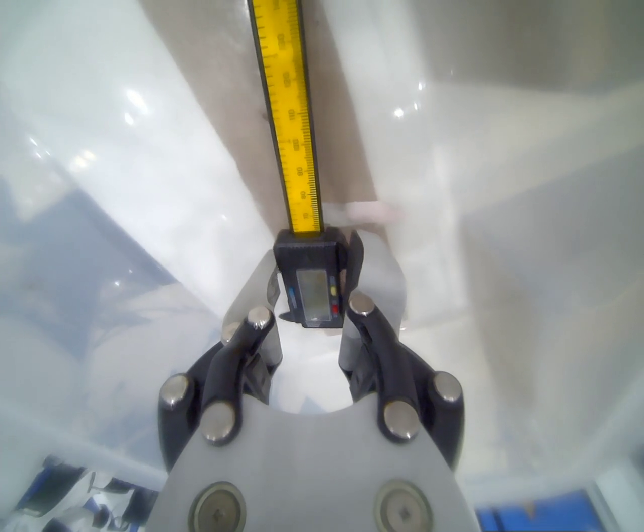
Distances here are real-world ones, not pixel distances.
> Straight-line distance, point x=320, y=55 to point x=247, y=315?
Straight line: 99 mm.
> Looking at this photo, what's the depth of point x=59, y=77?
93 mm or so.
> Which is farther from the spot the photo was taken from, point x=176, y=363 or point x=348, y=195?
It would be point x=176, y=363.
> Please verify whether the lens is less than 230 mm from point x=113, y=130.
Yes
> What distance is there between point x=113, y=130 and point x=296, y=305?
120 mm or so.
> Is point x=320, y=55 nearer the camera than point x=296, y=305 is?
Yes
